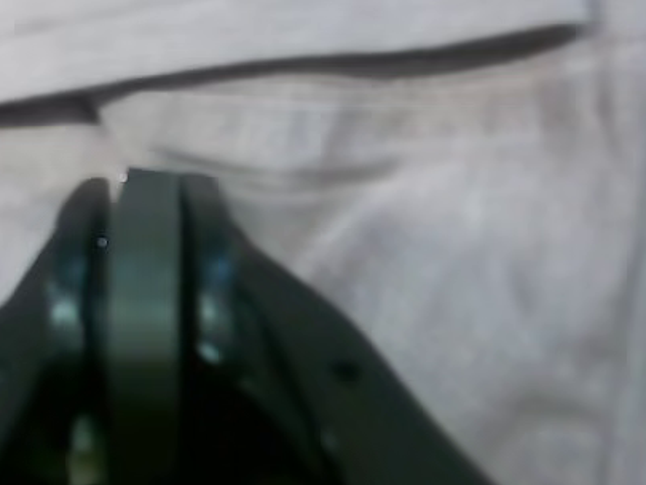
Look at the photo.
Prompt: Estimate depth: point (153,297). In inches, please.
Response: 3.5

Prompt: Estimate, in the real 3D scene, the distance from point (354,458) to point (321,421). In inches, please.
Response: 0.2

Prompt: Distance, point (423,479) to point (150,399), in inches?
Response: 1.2

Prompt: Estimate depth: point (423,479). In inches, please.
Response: 2.8

